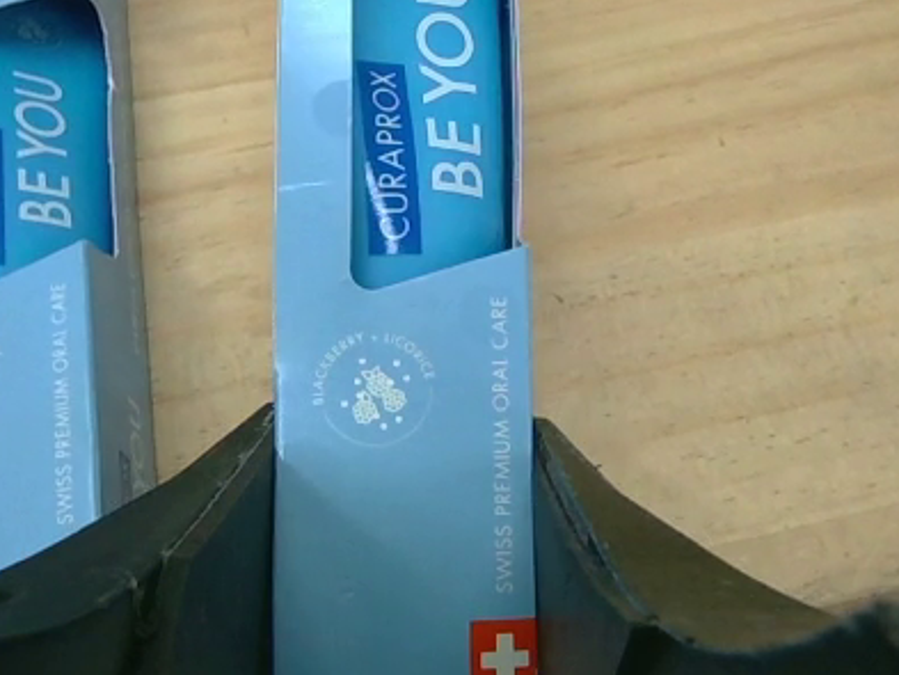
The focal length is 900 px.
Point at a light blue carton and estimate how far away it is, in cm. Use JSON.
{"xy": [403, 321], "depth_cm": 12.6}
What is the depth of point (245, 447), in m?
0.125
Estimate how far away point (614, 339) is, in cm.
17.9
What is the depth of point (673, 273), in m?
0.186
